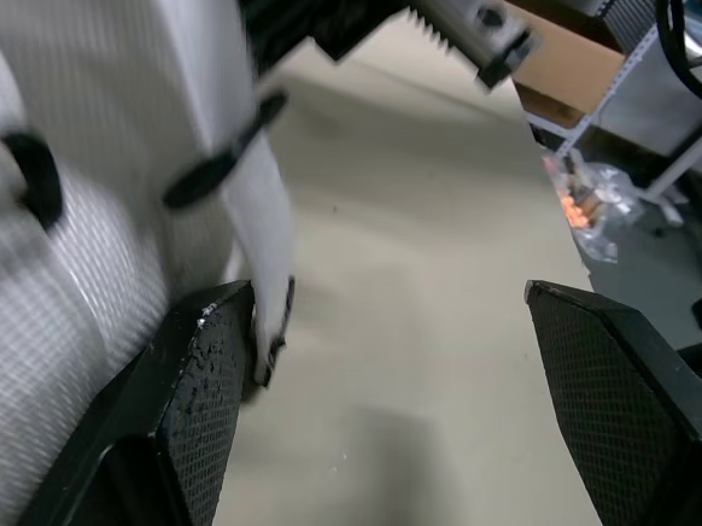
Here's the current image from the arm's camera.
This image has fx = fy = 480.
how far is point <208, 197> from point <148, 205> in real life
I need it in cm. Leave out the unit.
0.9
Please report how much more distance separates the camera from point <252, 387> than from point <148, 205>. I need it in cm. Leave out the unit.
3.3
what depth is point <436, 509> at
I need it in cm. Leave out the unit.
10.3
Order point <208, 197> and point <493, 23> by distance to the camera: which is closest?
point <208, 197>
